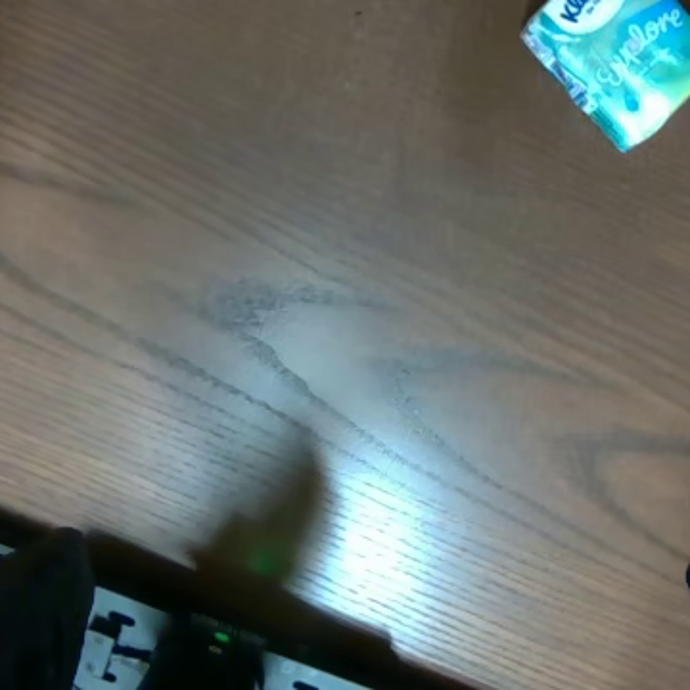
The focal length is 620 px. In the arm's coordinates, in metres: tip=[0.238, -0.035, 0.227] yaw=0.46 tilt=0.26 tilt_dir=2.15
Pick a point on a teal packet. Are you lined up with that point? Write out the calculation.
Teal packet: pixel (623, 62)
Spot straight below the gripper: (395, 322)
Gap right in the image ~ 0.097 m
Gap up in the image ~ 0.122 m
Image right, in the arm's axes = (cos(yaw), sin(yaw)) = (cos(0.46), sin(0.46)) = (0.896, 0.444)
Image up, in the arm's axes = (-sin(yaw), cos(yaw)) = (-0.444, 0.896)
Move = gap right * image right + gap up * image up = 0.097 * (0.896, 0.444) + 0.122 * (-0.444, 0.896) = (0.033, 0.152) m
Goal = tip + move = (0.238, -0.035) + (0.033, 0.152) = (0.271, 0.117) m
Length of the move = sqrt(0.033**2 + 0.152**2) = 0.156 m
Lined up (within 0.02 m)? 0.156 >= 0.02, so no
